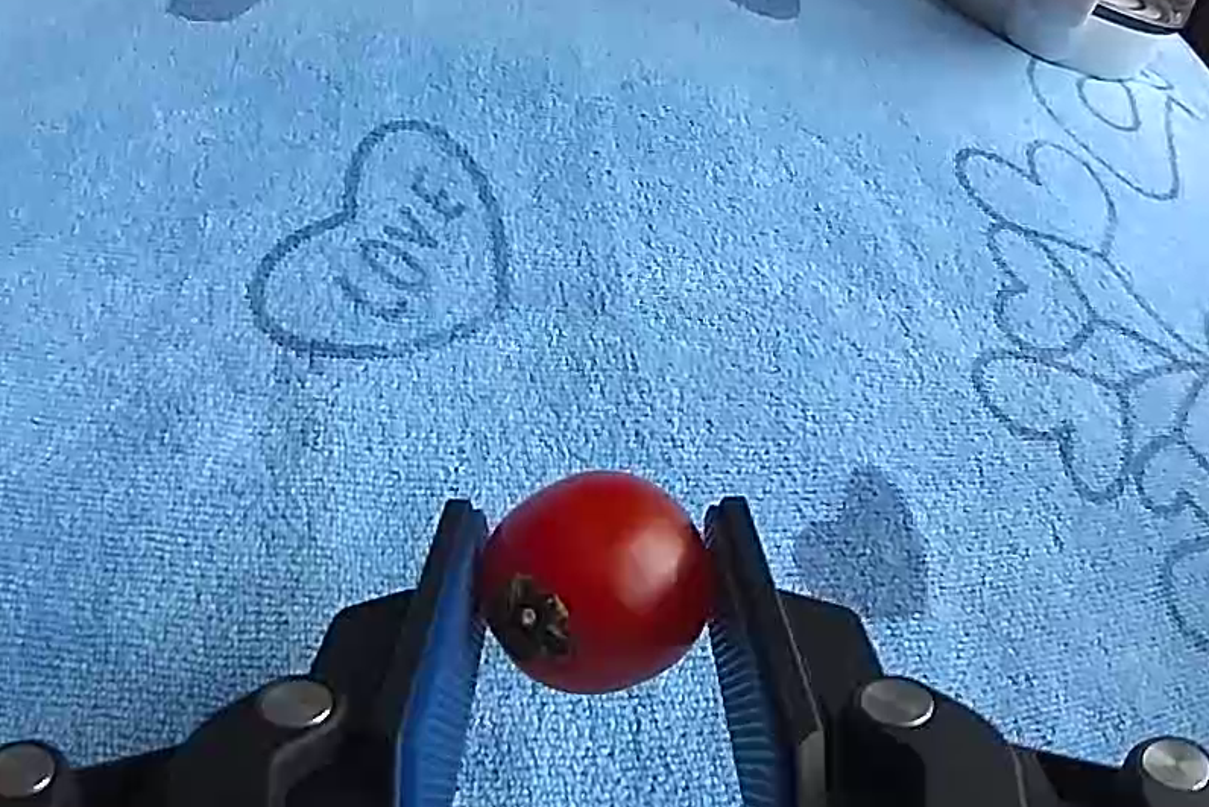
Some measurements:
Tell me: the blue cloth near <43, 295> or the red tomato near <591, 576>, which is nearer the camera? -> That would be the red tomato.
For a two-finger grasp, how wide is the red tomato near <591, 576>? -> I'd say 2.7 cm.
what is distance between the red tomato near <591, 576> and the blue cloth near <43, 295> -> That's roughly 14.2 cm.
